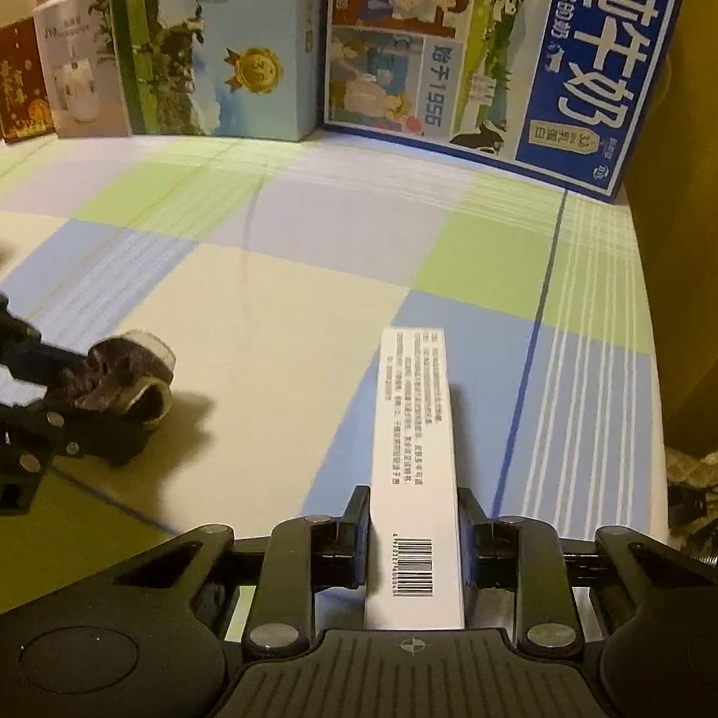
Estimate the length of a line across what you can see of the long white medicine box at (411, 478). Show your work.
True span ~ 2.4 cm
Edges: (371, 478), (456, 478)
Apparent span = 456 - 371 = 85 px
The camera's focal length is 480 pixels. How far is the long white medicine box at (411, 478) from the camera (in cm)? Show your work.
Depth = focal length * true span / apparent span = 480 * 2.4 / 85 = 13.6 cm
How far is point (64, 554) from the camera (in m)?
0.155
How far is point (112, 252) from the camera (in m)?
0.274
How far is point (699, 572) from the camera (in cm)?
6.8
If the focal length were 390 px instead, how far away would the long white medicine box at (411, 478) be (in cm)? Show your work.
Depth = focal length * true span / apparent span = 390 * 2.4 / 85 = 11.0 cm
